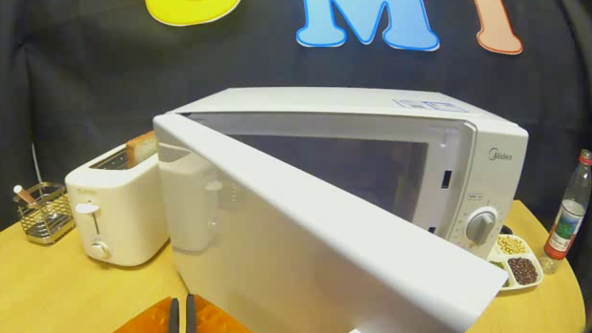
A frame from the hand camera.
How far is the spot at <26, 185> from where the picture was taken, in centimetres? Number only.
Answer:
72.8
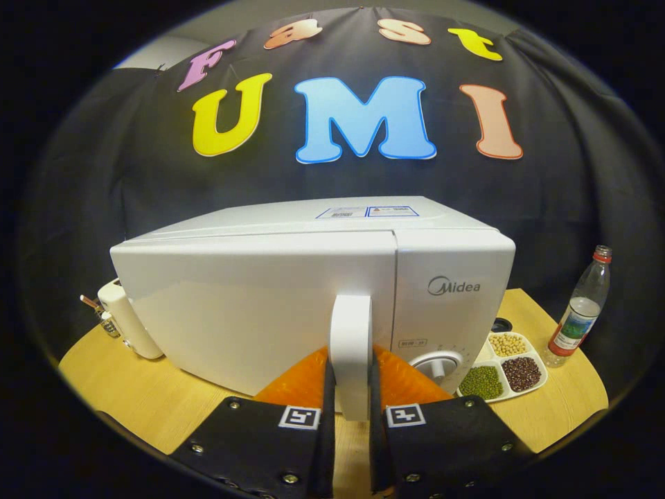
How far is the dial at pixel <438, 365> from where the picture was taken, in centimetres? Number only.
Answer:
12.1
